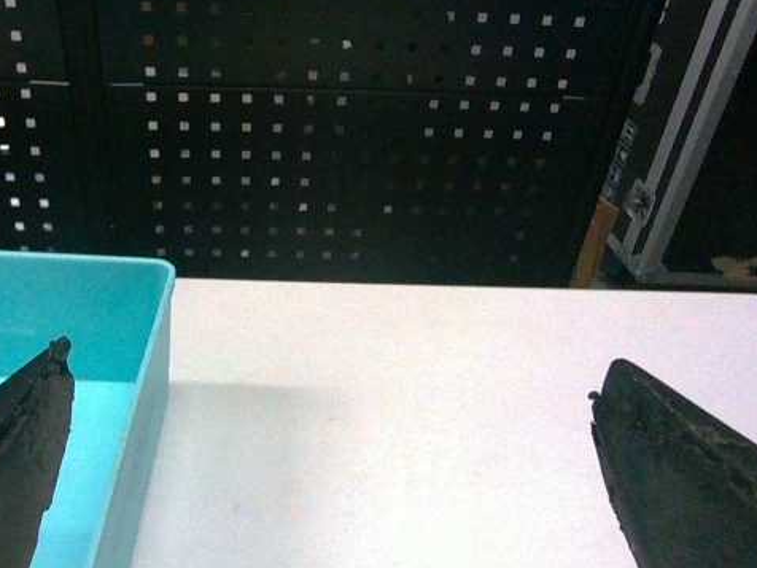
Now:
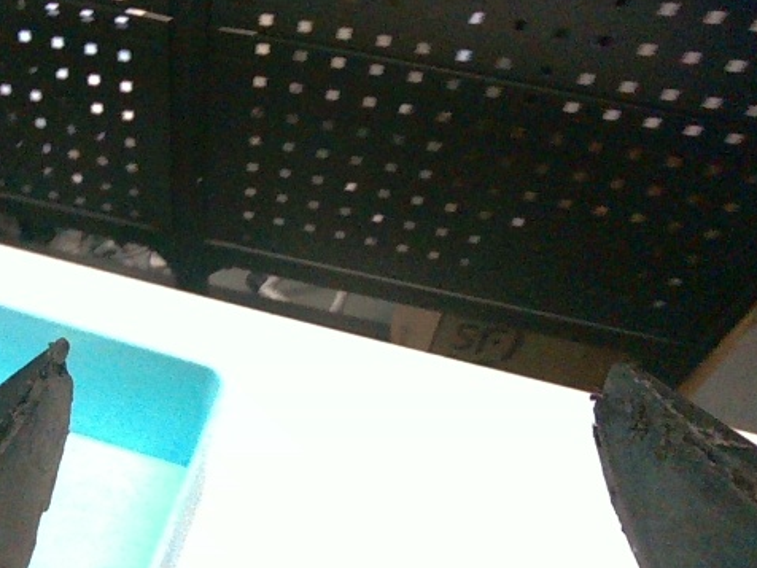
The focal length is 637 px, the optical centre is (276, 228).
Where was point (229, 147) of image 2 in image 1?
[135, 190]
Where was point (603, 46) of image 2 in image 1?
[413, 51]
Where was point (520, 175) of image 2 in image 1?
[379, 168]
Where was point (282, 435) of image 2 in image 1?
[222, 354]
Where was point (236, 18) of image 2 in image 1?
[125, 73]
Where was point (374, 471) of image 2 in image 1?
[302, 364]
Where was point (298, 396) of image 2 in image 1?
[230, 329]
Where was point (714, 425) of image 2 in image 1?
on the gripper
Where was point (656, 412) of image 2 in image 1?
on the gripper
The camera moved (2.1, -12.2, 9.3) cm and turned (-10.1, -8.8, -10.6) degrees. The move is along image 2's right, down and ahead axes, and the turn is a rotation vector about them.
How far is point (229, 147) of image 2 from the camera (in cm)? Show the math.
Same point in image 1: (135, 190)
Lens distortion: small
Corrected for the turn = (135, 190) rotated by (10.1, 8.8, 10.6) degrees = (252, 61)
Shift in y = 61 − 147 = -86 px
Pixels from centre = 61 − 228 = -167 px
Depth = (focal length × move down − pixels from centre × move ahead) / shift = (637 × (-12.2) − (-167) × 9.3) / (-86) = (-7771.4 − (-1553.1)) / (-86) = -6218.3 / (-86) = 72.3 cm
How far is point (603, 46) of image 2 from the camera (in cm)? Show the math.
Same point in image 1: (413, 51)
Lens distortion: small
Corrected for the turn = (413, 51) rotated by (10.1, 8.8, 10.6) degrees = (578, -48)
Shift in y = -48 − 46 = -94 px
Pixels from centre = -48 − 228 = -276 px
Depth = (focal length × move down − pixels from centre × move ahead) / shift = (637 × (-12.2) − (-276) × 9.3) / (-94) = (-7771.4 − (-2566.8)) / (-94) = -5204.6 / (-94) = 55.4 cm
